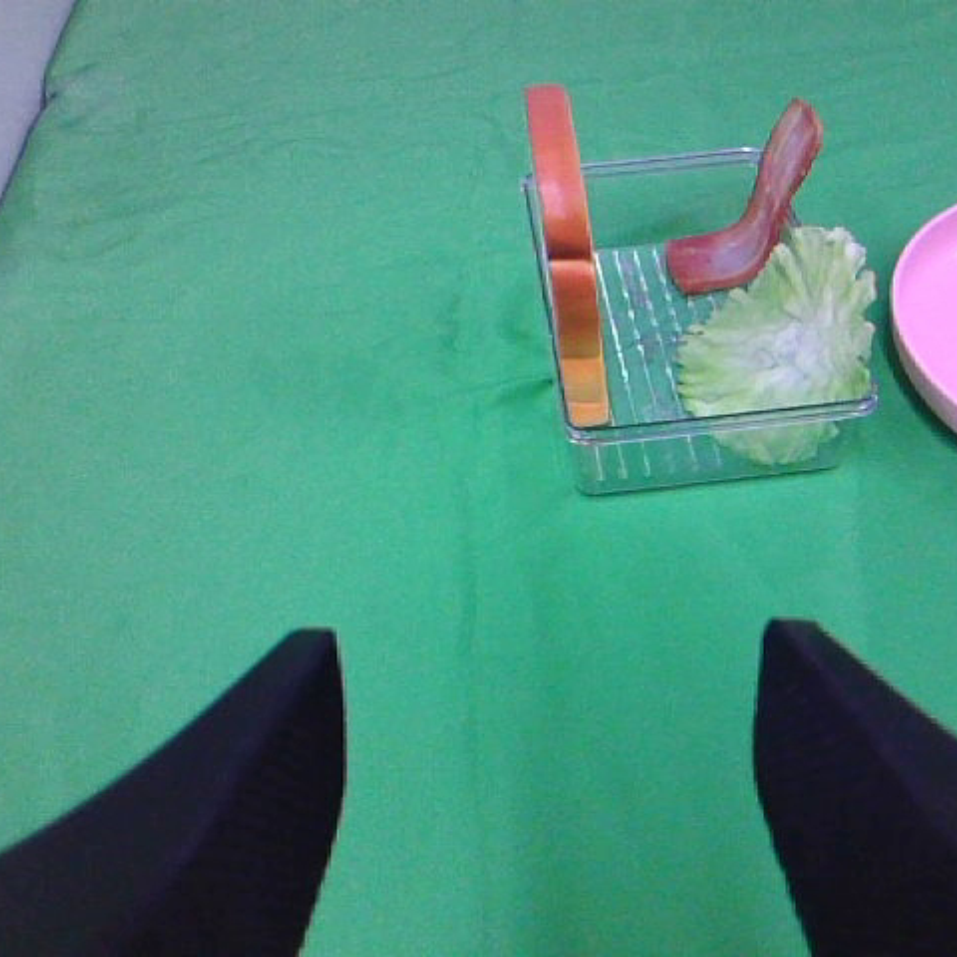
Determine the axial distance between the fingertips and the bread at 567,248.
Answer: about 0.283m
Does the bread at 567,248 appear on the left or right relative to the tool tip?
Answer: right
